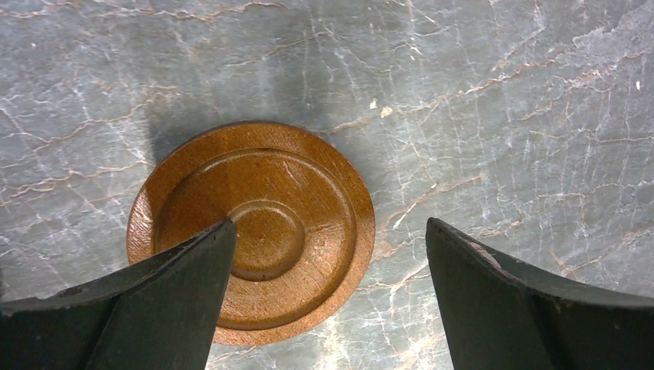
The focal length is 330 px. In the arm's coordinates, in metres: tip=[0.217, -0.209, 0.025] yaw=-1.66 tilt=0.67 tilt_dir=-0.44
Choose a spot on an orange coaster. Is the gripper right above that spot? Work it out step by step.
Orange coaster: pixel (257, 173)
Spot straight below the gripper: (322, 220)
Error right in the picture ≈ -0.028 m
Error up in the picture ≈ 0.025 m
Picture right, in the arm's axes = (cos(yaw), sin(yaw)) = (cos(-1.66), sin(-1.66)) = (-0.089, -0.996)
Picture up, in the arm's axes = (-sin(yaw), cos(yaw)) = (0.996, -0.089)
Move = error right × picture right + error up × picture up = -0.028 × (-0.089, -0.996) + 0.025 × (0.996, -0.089) = (0.027, 0.026) m
New position = tip + move = (0.217, -0.209) + (0.027, 0.026) = (0.244, -0.183) m
Distance to move = √(0.027² + 0.026²) = 0.037 m
Lined up (within 0.02 m)? 0.037 ≥ 0.02, so no
